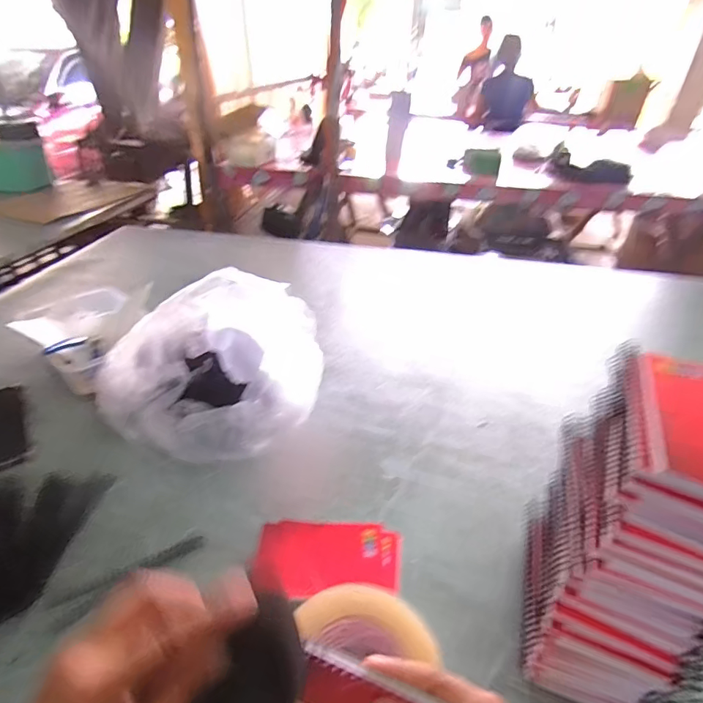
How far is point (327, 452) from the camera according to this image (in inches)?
23.35

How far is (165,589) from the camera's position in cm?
24.0

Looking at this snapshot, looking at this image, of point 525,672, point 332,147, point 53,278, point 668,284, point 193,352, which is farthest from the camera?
point 332,147

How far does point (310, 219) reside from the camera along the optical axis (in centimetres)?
187.8

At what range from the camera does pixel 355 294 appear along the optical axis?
104.7cm

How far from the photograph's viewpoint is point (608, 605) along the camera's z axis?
1.029 ft

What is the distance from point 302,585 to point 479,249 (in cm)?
244.2

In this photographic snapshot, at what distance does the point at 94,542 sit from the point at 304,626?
260mm

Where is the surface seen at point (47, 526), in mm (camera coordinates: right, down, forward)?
(-341, 196, 508)

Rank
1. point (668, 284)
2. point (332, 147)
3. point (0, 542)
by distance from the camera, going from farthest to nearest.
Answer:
1. point (332, 147)
2. point (668, 284)
3. point (0, 542)

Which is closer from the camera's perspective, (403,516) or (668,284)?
(403,516)

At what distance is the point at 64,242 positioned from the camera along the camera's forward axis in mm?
1849

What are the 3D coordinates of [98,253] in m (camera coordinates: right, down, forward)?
(-0.651, -0.252, 1.163)

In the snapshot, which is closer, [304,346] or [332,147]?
[304,346]

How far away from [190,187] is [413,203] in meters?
1.193

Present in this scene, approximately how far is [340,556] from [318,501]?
0.290ft

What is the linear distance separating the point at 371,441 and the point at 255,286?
0.262 m

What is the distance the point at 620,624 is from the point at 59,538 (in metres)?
0.546

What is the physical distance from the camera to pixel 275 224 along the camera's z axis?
184.8 cm

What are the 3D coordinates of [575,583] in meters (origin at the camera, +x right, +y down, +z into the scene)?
(0.159, 0.164, 0.320)

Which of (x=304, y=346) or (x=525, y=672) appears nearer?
(x=525, y=672)

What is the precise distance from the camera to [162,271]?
41.18 inches

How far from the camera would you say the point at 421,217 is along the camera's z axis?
2.384 m
